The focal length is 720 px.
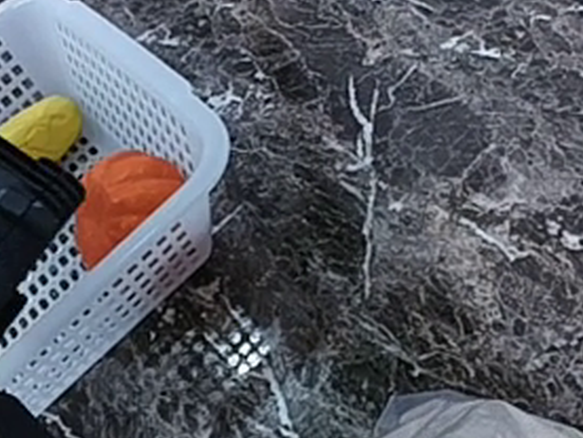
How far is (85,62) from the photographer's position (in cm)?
47.6

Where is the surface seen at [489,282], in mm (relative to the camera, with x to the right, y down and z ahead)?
(113, 35, 402)

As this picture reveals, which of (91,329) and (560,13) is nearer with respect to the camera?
(91,329)

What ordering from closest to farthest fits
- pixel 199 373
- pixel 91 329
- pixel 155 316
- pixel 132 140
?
pixel 91 329
pixel 199 373
pixel 155 316
pixel 132 140

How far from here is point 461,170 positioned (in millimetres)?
445

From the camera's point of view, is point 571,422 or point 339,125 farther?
point 339,125

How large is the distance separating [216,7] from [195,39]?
0.124ft

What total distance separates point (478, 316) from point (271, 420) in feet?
0.423

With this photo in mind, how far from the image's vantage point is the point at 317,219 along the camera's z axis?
0.450 m

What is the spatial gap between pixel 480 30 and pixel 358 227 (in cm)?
18.4

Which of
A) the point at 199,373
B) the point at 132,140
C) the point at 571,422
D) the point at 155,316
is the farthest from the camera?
the point at 132,140

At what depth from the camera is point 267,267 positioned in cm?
44.0

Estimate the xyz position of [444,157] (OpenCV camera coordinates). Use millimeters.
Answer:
(97, -40, 452)

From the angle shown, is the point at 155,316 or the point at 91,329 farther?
the point at 155,316

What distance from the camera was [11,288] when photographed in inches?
4.90

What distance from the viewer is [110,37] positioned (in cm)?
42.9

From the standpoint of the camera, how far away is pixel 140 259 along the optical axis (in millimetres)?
371

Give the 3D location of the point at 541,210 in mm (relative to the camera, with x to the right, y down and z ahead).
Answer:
(150, -7, 418)

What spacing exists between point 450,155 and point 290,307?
0.141m

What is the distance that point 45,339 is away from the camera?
338 millimetres

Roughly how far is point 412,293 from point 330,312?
0.049m

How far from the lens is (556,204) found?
418 millimetres

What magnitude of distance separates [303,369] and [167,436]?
3.43 inches
